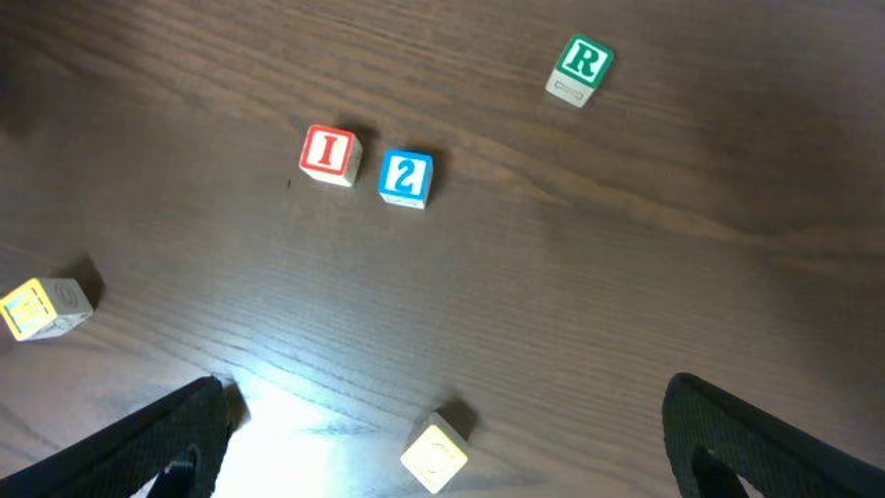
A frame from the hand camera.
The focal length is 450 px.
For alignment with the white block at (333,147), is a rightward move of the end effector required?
no

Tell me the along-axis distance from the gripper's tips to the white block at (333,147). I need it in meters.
Roughly 0.215 m ahead of the tips.

